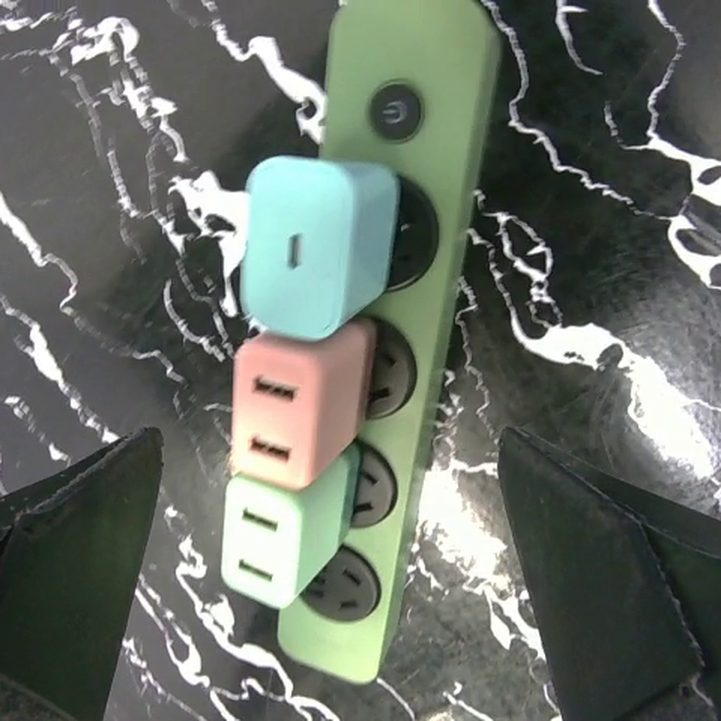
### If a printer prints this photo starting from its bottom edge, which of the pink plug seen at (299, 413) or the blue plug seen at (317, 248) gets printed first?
The pink plug.

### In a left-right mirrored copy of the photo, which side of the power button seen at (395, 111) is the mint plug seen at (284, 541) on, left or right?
Right.

